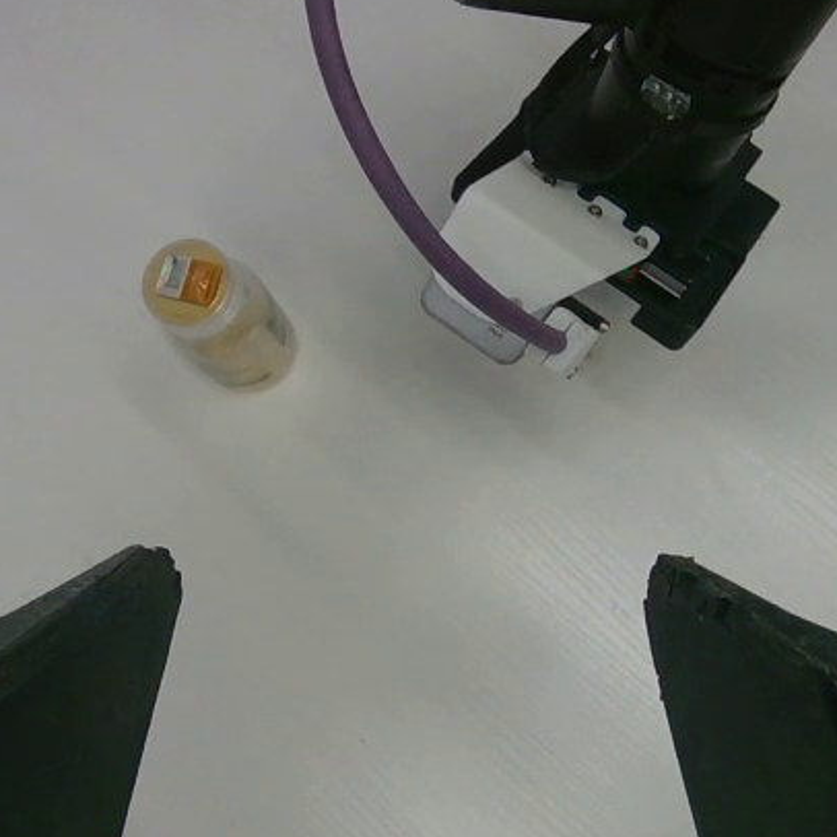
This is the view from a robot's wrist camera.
### Side offset from my fingertips to the small amber vial seen at (215, 316)?
Left 8.4 cm.

